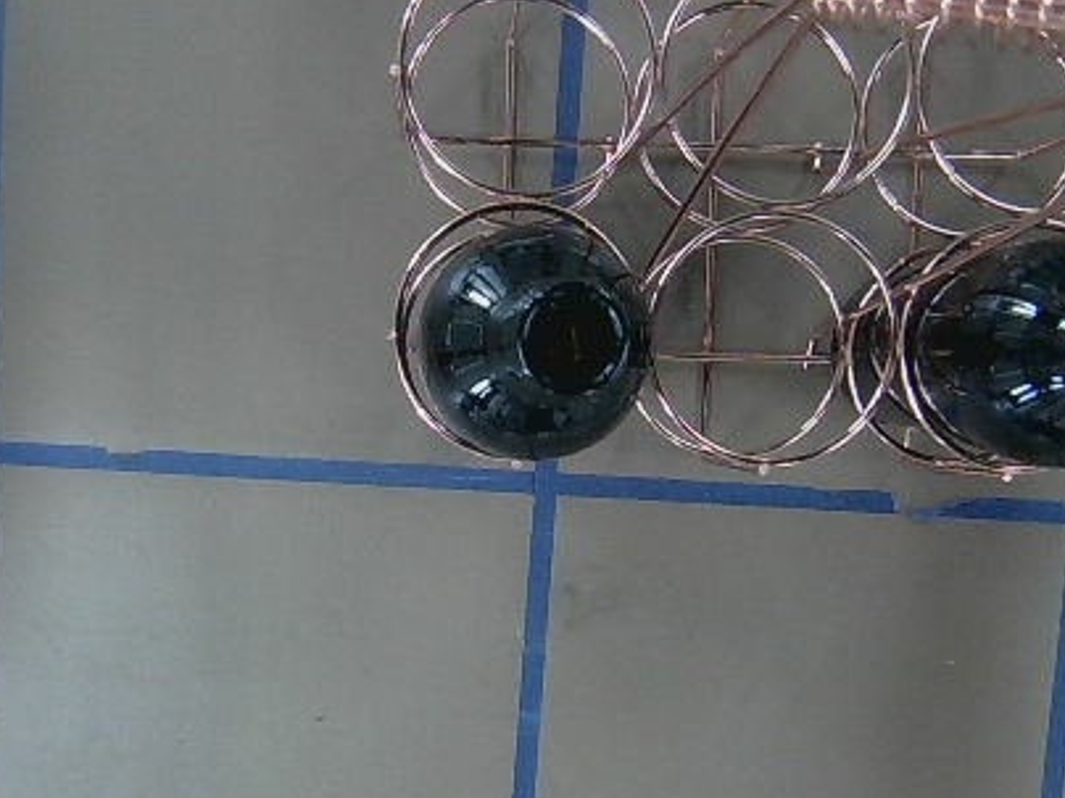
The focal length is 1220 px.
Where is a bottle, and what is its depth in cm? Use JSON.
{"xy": [536, 325], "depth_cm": 27.0}
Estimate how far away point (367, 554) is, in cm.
52.7
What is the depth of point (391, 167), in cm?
51.2
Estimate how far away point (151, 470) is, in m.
0.522
